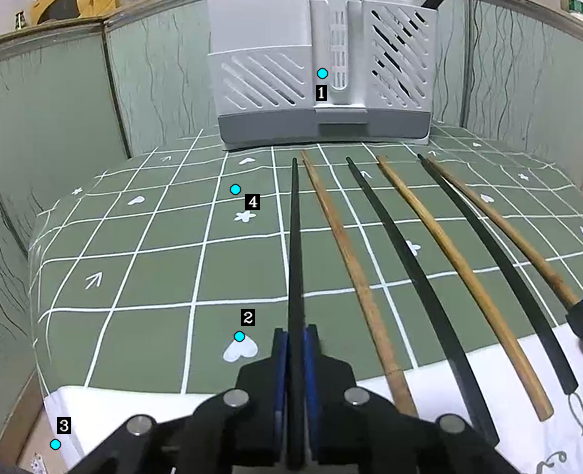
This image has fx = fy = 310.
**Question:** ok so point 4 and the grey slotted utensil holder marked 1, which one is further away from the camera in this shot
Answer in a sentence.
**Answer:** The grey slotted utensil holder marked 1 lies farther out.

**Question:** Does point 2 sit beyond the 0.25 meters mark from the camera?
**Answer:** No

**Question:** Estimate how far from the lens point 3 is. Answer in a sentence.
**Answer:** The depth is 0.082 meters.

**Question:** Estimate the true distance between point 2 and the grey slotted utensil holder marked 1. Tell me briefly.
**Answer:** roughly 0.269 meters

